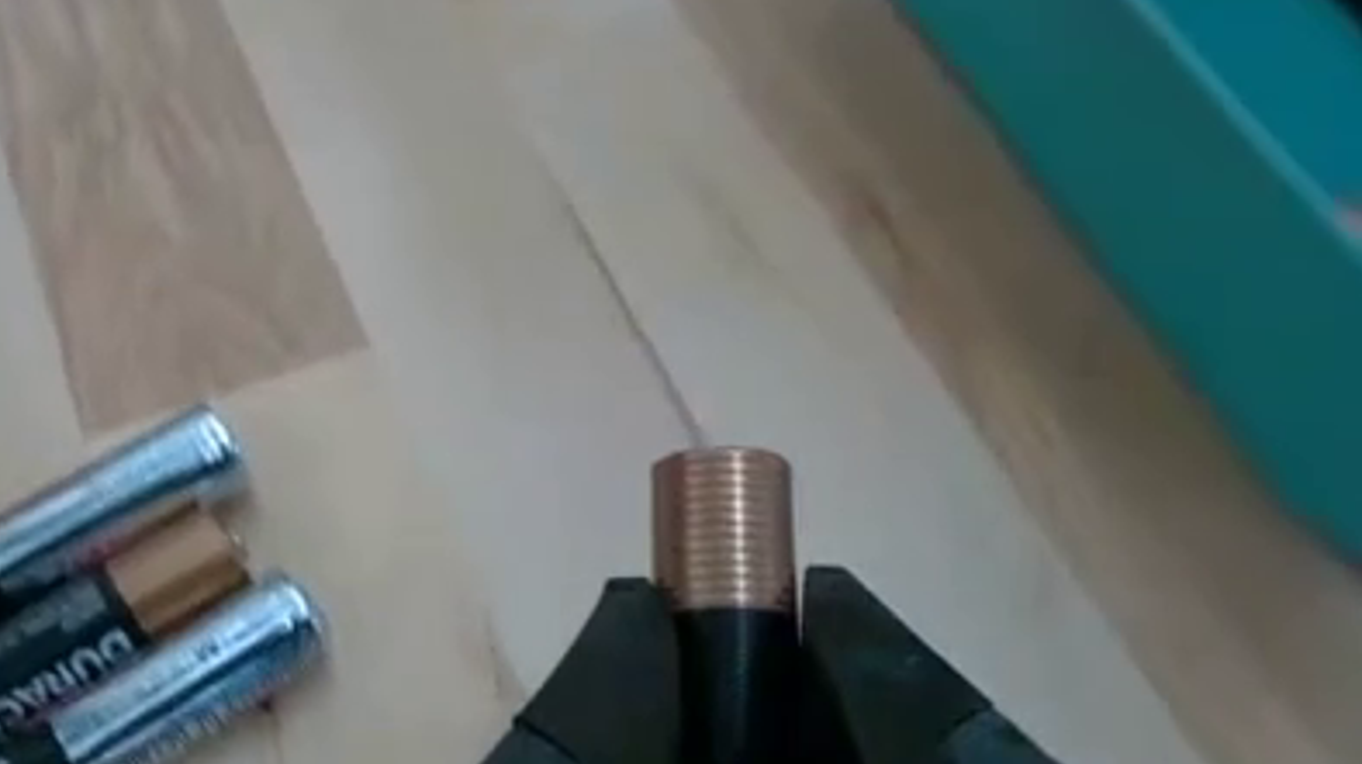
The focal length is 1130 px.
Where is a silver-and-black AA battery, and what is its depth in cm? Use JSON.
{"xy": [250, 648], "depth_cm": 14.6}
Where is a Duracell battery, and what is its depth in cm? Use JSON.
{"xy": [70, 641], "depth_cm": 14.3}
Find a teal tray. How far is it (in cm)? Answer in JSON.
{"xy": [1332, 219], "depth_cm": 14.6}
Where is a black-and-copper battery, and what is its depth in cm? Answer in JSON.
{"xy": [724, 572], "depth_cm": 9.6}
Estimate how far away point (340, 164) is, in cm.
20.2
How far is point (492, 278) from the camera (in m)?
0.192
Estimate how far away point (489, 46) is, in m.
0.220
